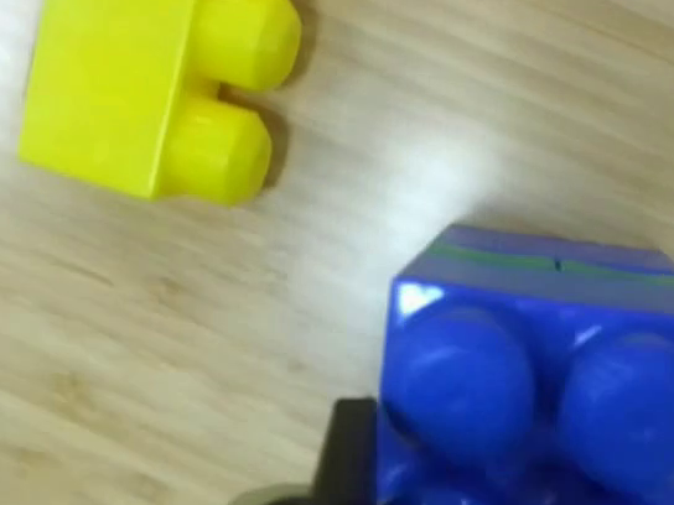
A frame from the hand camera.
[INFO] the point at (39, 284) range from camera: 0.30 meters.
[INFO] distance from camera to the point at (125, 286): 0.29 meters.
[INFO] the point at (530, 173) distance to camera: 0.25 meters.
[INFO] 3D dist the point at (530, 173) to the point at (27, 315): 0.16 meters.
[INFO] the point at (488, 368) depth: 0.15 meters.
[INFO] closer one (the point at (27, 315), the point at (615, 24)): The point at (615, 24).
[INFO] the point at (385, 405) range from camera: 0.16 meters.
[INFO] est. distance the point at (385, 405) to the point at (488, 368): 0.02 meters.
